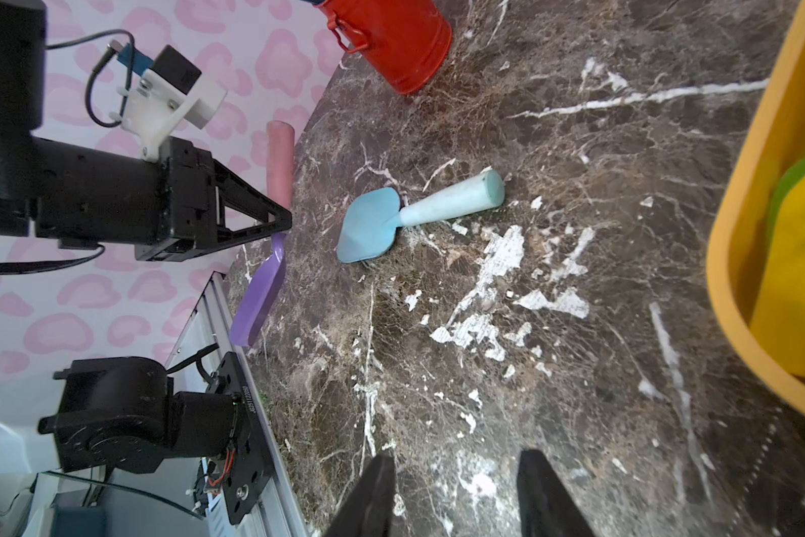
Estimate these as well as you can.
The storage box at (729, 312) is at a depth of 11.0 centimetres.
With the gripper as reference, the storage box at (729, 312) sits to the right.
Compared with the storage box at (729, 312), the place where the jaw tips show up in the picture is lower.
